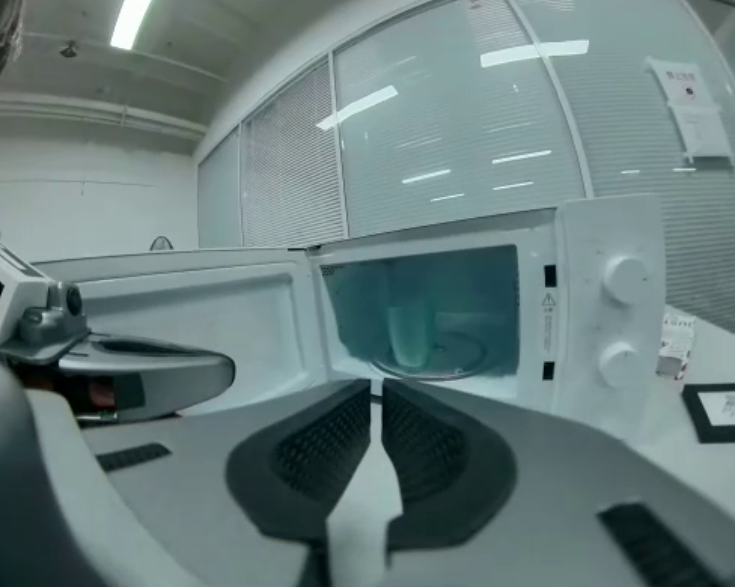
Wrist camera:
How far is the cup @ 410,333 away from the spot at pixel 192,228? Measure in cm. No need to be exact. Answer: 295 centimeters
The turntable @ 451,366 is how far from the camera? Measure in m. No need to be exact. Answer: 0.33 meters
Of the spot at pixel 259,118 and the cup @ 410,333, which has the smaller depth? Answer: the cup @ 410,333
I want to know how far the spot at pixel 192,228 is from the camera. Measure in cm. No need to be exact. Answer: 221 centimeters
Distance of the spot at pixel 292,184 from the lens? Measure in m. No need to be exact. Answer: 1.30 meters
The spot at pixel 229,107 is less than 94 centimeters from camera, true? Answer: no
